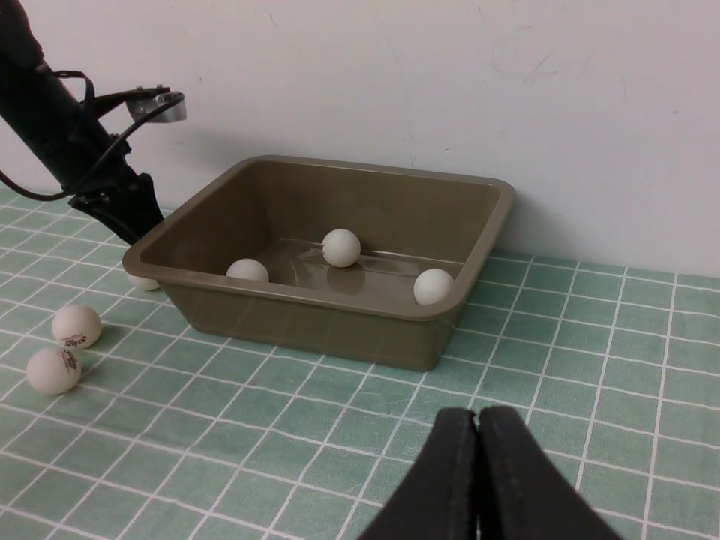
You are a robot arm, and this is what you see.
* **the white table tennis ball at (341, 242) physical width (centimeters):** 3.9
